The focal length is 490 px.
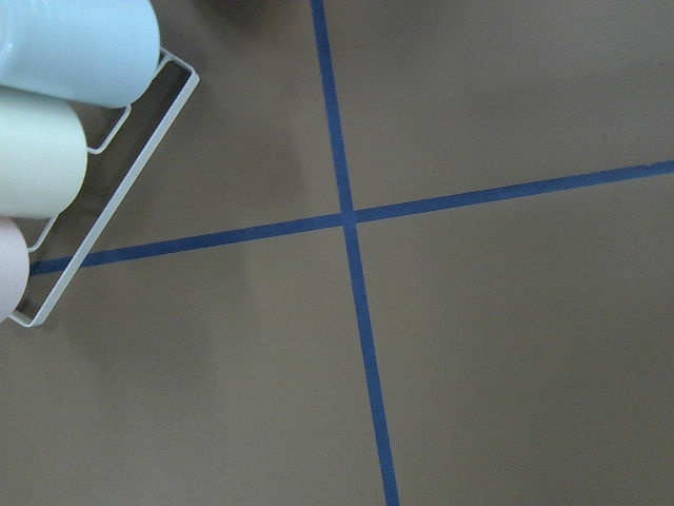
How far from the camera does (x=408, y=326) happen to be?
0.365 m

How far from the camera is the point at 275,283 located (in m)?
0.367

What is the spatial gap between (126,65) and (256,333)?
0.647ft

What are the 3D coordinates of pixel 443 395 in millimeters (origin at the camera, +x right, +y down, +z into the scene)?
(79, 104, 363)

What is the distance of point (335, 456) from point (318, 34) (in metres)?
0.318

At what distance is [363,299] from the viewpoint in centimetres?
36.6

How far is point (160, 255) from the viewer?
1.208ft

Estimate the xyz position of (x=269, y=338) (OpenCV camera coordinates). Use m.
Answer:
(-0.051, 0.062, 0.365)

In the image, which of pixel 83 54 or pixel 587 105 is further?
pixel 587 105

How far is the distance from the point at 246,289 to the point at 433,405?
6.41 inches

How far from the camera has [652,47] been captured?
14.54 inches

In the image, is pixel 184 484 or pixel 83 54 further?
pixel 184 484

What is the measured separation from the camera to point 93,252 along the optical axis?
368 millimetres

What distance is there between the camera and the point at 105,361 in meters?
0.365

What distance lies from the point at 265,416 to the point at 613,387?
0.848 ft

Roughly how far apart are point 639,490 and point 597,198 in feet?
0.716

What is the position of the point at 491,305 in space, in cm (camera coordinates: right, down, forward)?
(11.5, 3.7, 36.5)

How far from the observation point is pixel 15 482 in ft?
1.185

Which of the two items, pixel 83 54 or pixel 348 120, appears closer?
pixel 83 54

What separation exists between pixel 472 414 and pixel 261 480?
16.3cm

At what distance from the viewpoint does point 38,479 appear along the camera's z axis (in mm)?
361
